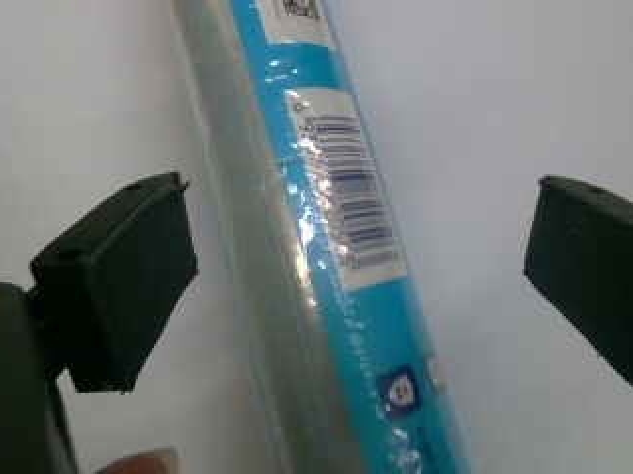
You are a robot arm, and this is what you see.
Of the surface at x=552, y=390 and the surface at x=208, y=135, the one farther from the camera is the surface at x=552, y=390.
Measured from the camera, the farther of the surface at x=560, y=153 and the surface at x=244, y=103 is the surface at x=560, y=153.
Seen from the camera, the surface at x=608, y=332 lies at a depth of 77 mm.
